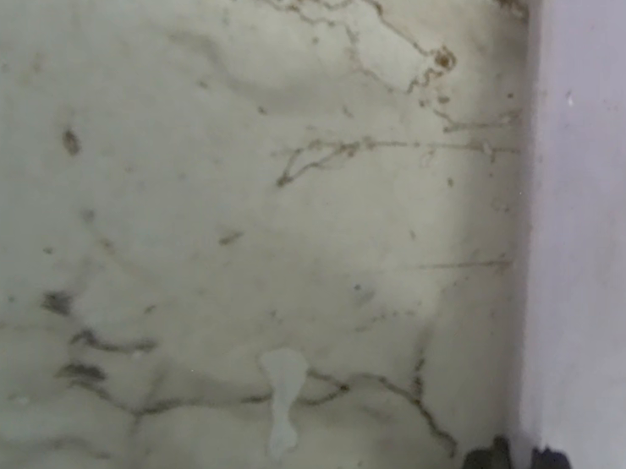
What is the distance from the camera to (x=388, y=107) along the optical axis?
0.094 meters

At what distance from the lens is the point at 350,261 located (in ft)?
0.319

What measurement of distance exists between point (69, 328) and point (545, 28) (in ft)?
0.266

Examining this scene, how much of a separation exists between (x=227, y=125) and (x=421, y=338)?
45 mm

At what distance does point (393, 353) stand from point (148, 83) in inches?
2.13

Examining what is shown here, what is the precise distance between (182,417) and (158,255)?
0.076ft

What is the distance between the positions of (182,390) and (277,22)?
54 mm

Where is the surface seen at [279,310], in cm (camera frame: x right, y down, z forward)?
(-0.4, 1.1, 9.8)

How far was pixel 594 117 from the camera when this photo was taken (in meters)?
0.091

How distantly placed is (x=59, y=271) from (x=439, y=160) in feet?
0.184

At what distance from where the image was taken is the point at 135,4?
3.64 inches

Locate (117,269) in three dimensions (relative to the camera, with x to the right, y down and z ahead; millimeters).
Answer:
(-26, 4, 97)

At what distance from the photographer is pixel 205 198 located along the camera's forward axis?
9.6 centimetres

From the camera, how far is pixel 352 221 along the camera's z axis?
96 millimetres

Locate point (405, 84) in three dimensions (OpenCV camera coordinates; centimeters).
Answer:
(1.5, -2.3, 9.3)

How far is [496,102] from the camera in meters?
0.094

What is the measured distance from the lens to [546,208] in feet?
0.302

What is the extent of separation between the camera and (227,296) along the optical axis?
9.8 cm
